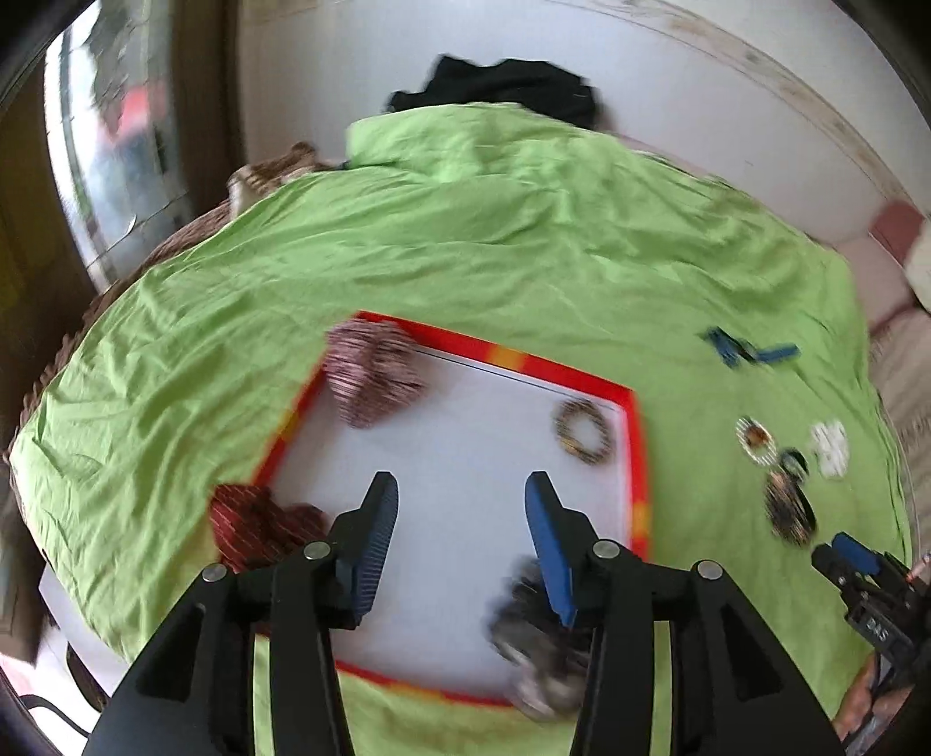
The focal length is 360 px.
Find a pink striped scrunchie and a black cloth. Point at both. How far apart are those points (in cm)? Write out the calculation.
Pink striped scrunchie: pixel (373, 378), depth ≈ 26.2 cm
Black cloth: pixel (501, 88), depth ≈ 48.3 cm
Difference in the image plane ≈ 56.3 cm
Depth difference = 48.3 - 26.2 = 22.1 cm
Distance = √(difference in the image plane² + depth difference²) = √(56.3² + 22.1²) = 60.5 cm
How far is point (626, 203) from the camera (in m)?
0.463
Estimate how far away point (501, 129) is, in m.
0.480
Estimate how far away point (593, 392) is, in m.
0.314
